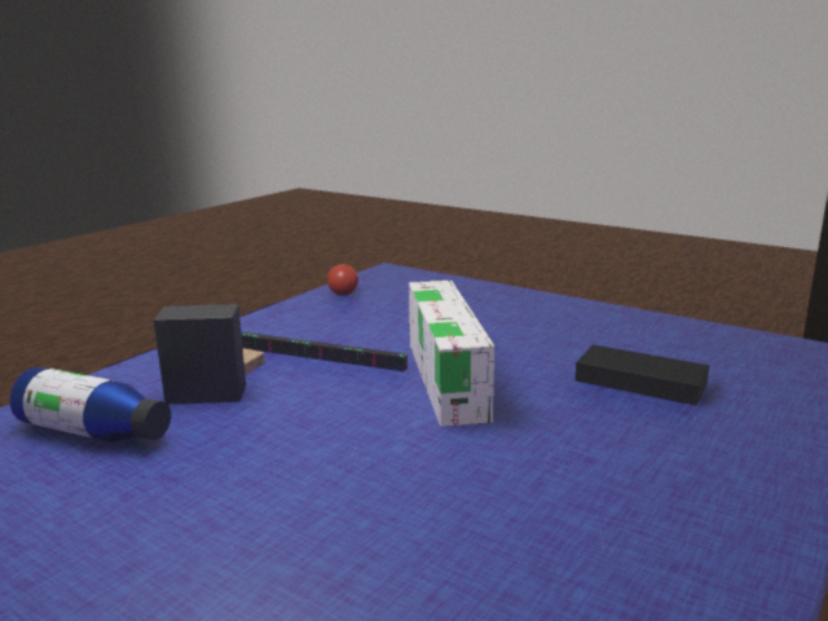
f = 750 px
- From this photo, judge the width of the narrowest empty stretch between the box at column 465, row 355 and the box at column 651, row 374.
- 9.3 centimeters
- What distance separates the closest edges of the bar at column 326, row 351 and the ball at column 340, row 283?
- 16.7 centimeters
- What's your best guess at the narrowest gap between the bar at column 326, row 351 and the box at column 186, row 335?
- 7.6 centimeters
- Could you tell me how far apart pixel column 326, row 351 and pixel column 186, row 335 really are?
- 14.9 centimeters
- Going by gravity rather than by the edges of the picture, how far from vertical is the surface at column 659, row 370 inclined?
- 89 deg
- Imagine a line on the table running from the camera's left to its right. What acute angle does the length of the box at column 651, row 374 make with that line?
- 30 deg
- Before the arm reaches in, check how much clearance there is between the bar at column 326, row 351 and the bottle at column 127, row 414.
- 16.9 centimeters
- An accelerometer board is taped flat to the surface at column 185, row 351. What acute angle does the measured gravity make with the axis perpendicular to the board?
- 90 deg
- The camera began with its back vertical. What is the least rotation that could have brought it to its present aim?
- 19 deg
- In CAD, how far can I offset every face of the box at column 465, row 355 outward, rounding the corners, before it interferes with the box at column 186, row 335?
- 16.1 centimeters
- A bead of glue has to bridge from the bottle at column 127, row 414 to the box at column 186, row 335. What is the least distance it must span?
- 3.7 centimeters
